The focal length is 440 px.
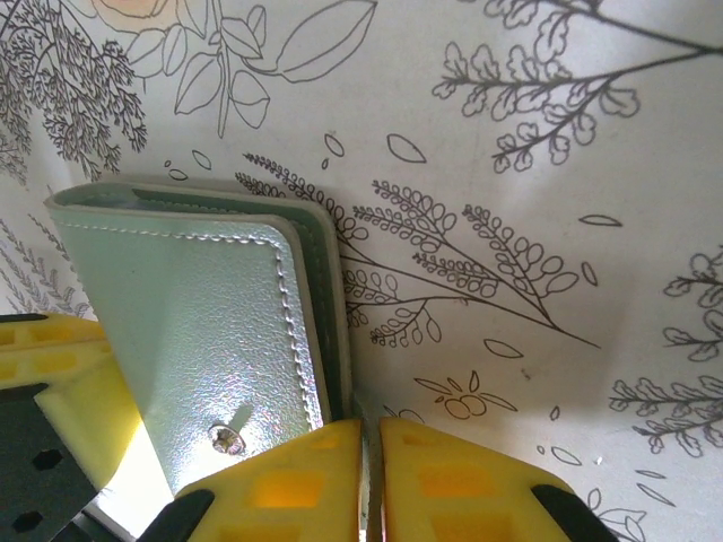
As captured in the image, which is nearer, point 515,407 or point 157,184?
point 515,407

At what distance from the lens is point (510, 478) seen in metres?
0.065

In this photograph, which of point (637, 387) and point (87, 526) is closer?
point (637, 387)

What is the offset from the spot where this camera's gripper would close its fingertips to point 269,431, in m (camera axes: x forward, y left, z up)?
(0.005, 0.022, 0.000)

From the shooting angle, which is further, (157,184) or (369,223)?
(157,184)

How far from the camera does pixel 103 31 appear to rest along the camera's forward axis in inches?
3.57

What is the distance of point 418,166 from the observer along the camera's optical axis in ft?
0.223

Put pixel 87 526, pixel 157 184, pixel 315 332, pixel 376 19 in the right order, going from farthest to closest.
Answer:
pixel 87 526, pixel 157 184, pixel 315 332, pixel 376 19

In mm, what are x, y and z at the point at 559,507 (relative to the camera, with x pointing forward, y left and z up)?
(57, -26, -31)

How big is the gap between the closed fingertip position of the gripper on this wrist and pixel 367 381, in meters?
0.012

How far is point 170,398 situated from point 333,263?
0.200 ft

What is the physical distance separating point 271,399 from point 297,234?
0.037 m

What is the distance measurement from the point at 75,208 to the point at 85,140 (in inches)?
1.17

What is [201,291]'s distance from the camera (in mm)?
85

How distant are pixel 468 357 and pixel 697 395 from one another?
0.034 metres

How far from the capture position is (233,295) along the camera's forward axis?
8.2 cm

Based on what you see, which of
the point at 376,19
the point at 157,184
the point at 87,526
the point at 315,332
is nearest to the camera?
the point at 376,19

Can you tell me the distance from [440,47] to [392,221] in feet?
0.091

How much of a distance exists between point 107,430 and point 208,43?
4.07 inches

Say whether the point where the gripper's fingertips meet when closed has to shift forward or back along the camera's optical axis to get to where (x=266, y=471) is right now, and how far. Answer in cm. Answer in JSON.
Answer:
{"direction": "back", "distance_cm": 2.3}

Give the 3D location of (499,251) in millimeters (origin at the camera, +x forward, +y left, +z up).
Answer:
(67, -21, 3)

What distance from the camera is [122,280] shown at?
0.094 metres

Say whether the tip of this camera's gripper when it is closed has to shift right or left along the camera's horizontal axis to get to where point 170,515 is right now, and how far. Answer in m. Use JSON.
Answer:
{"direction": "left", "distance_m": 0.027}

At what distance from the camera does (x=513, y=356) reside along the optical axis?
0.074 metres

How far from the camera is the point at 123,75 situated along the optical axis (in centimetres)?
9.4

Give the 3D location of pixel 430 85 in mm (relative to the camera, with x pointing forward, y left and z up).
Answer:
(61, -9, 26)

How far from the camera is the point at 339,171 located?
0.249 ft
